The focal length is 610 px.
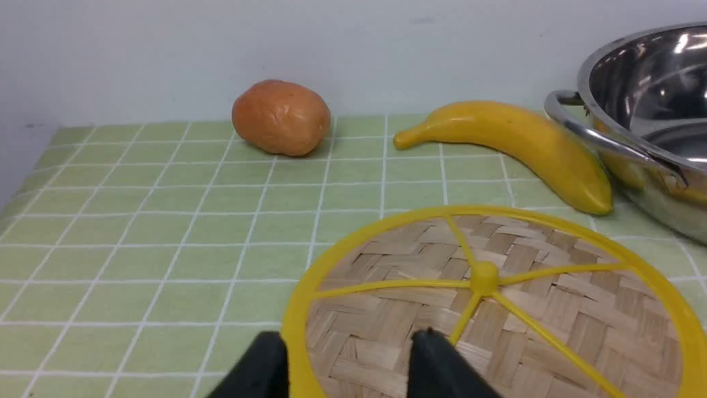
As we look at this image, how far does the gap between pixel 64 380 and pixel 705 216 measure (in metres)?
0.368

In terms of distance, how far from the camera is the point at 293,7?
52.3 cm

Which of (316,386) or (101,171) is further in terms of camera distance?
(101,171)

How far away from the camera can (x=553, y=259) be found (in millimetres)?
349

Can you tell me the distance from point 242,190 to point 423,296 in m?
0.203

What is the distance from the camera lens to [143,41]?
540 millimetres

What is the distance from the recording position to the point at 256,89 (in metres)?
0.500

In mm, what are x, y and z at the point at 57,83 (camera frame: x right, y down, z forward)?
(-271, -106, 561)

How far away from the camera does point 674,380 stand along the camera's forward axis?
285 mm

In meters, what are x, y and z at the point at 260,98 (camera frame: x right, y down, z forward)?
(-0.074, -0.080, 0.491)

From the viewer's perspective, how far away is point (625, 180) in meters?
0.396

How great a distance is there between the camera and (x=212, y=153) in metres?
0.525

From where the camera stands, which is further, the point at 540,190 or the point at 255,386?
the point at 540,190

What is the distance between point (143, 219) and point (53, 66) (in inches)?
8.05

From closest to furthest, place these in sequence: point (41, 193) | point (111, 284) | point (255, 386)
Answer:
point (255, 386) → point (111, 284) → point (41, 193)

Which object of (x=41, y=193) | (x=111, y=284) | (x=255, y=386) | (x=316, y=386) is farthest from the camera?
(x=41, y=193)

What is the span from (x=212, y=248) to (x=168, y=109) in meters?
0.215

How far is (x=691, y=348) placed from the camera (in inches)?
11.89

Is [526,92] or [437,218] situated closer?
[437,218]

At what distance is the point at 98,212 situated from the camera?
18.10 inches

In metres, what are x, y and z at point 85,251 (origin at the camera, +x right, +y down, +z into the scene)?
(-0.185, 0.036, 0.418)

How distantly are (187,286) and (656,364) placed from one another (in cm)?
26.5

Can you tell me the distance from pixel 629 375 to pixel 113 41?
18.75 inches
